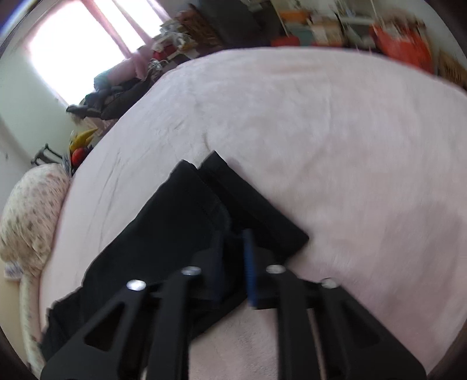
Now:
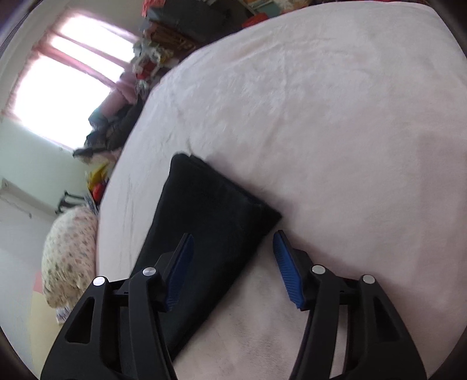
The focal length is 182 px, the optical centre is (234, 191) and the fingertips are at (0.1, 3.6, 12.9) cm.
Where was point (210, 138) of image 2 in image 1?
[236, 141]
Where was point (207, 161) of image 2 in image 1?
[228, 163]
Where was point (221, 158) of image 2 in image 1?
[247, 165]
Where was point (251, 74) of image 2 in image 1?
[293, 94]
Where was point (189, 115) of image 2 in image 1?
[210, 109]
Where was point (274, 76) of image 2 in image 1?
[319, 106]
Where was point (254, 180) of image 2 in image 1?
[286, 198]
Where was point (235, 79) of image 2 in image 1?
[273, 93]
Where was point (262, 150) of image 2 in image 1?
[299, 173]
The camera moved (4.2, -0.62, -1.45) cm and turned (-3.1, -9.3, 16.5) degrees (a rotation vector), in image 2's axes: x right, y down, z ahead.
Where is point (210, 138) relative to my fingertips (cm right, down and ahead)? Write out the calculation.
In image 1: (236, 141)
Lens distortion: small
Without the rotation = (236, 141) rotated by (3.1, 9.3, -16.5) degrees = (250, 127)
Shift in x = 250 − 210 = 40 px
Pixels from centre = 250 − 234 = 16 px
Depth = (focal length × move right − pixels from centre × move ahead) ÷ shift = (182 × 4.2 − 16 × (-1.45)) ÷ 40 = (764.4 − (-23.2)) ÷ 40 = 787.6 ÷ 40 = 19.7 cm
Right of the camera ≈ -2.7 cm
Down from the camera ≈ -5.9 cm
From the fingertips = (right, down, depth) − fingertips = (-2.7, -5.9, 19.7) − (0.1, 3.6, 12.9) = (-2.8, -9.5, 6.8) cm
Is that point where the fingertips would close? no
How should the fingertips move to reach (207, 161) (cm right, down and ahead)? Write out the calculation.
In image 1: (228, 163)
Lens distortion: small
Without the rotation = (228, 163) rotated by (3.1, 9.3, -16.5) degrees = (248, 151)
Shift in x = 248 − 207 = 41 px
Pixels from centre = 248 − 234 = 14 px
Depth = (focal length × move right − pixels from centre × move ahead) ÷ shift = (182 × 4.2 − 14 × (-1.45)) ÷ 41 = (764.4 − (-20.3)) ÷ 41 = 784.7 ÷ 41 = 19.1 cm
Right of the camera = (x − centre x) × depth ÷ focal length = (207 − 234) × 19.1 ÷ 182 = -2.8 cm
Down from the camera = (y − centre y) × depth ÷ focal length = (161 − 191) × 19.1 ÷ 182 = -3.1 cm
From the fingertips = (right, down, depth) − fingertips = (-2.8, -3.1, 19.1) − (0.1, 3.6, 12.9) = (-2.9, -6.7, 6.2) cm
Is that point where the fingertips would close? no
